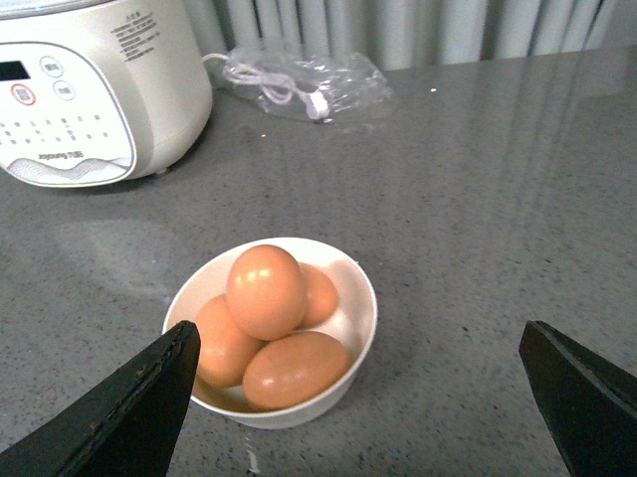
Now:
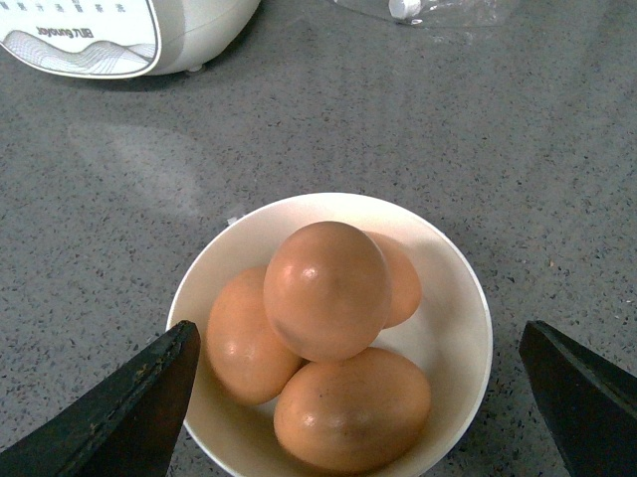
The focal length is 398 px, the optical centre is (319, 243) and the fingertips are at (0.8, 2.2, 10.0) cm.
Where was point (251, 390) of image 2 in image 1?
[225, 371]
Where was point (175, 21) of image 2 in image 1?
[146, 138]
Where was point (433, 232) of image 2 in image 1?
[338, 253]
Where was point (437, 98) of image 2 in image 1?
[347, 172]
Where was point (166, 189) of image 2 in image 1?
[147, 260]
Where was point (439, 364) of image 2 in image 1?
[355, 342]
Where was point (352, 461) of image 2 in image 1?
[294, 396]
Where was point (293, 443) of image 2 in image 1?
[255, 395]
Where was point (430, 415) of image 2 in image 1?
[346, 368]
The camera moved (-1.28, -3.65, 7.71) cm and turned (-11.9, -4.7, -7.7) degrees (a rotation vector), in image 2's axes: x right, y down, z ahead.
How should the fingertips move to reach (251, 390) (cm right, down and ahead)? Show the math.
Same point in image 1: (225, 371)
Lens distortion: small
Without the rotation = (225, 371) rotated by (11.9, 4.7, 7.7) degrees = (252, 273)
Parallax in y = 273 - 390 = -117 px
Pixels from centre = 273 - 243 = 30 px
Depth = (focal length * move down - pixels from centre * move ahead) / parallax = (398 * (-3.65) - 30 * 7.71) / (-117) = (-1452.7 - 231.3) / (-117) = -1684 / (-117) = 14.4 cm
Right of the camera = (x - centre x) * depth / focal length = (251 - 319) * 14.4 / 398 = -2.5 cm
Down from the camera = (y - centre y) * depth / focal length = (390 - 243) * 14.4 / 398 = 5.3 cm
From the fingertips = (right, down, depth) - fingertips = (-2.5, 5.3, 14.4) - (0.8, 2.2, 10.0) = (-3.3, 3.1, 4.4) cm
Would closing now pinch that exact spot? no
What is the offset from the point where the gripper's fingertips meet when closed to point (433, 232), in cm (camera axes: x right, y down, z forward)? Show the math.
Same point in image 1: (338, 253)
Lens distortion: small
Without the rotation = (338, 253) rotated by (11.9, 4.7, 7.7) degrees = (376, 174)
Parallax in y = 174 - 232 = -58 px
Pixels from centre = 174 - 243 = -69 px
Depth = (focal length * move down - pixels from centre * move ahead) / parallax = (398 * (-3.65) - (-69) * 7.71) / (-58) = (-1452.7 - (-531.99)) / (-58) = -920.71 / (-58) = 15.9 cm
Right of the camera = (x - centre x) * depth / focal length = (433 - 319) * 15.9 / 398 = 4.6 cm
Down from the camera = (y - centre y) * depth / focal length = (232 - 243) * 15.9 / 398 = -0.4 cm
From the fingertips = (right, down, depth) - fingertips = (4.6, -0.4, 15.9) - (0.8, 2.2, 10.0) = (3.8, -2.6, 5.9) cm
Would closing now pinch that exact spot? no
